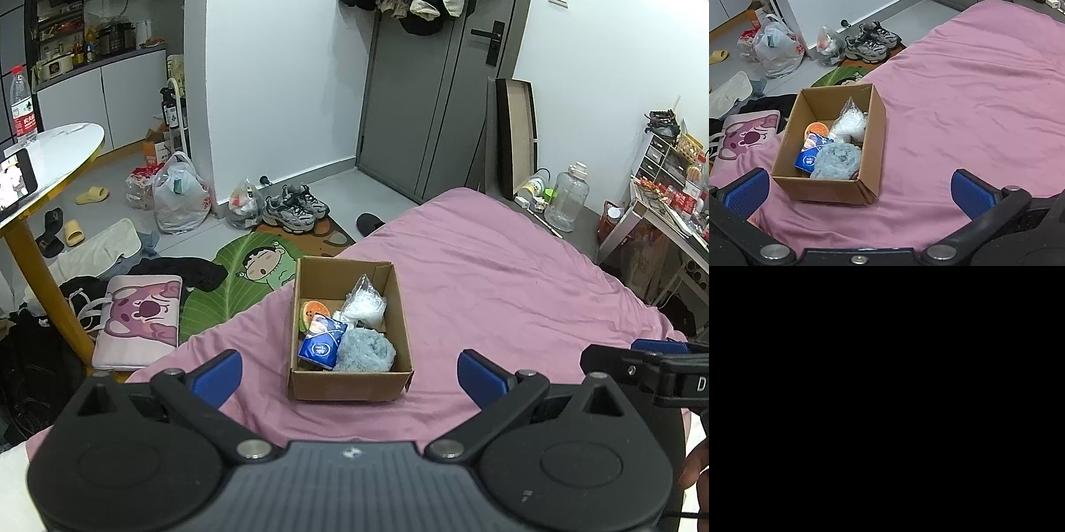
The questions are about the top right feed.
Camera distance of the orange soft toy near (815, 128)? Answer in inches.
Approximately 21.2 inches
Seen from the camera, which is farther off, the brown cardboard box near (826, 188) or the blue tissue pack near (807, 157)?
The blue tissue pack
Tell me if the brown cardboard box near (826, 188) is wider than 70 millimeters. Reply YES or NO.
YES
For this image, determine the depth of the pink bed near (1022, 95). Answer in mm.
Approximately 500 millimeters
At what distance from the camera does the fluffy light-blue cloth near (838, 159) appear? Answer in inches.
Approximately 17.5 inches
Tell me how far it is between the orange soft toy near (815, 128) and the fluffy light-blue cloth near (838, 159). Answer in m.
Approximately 0.115 meters
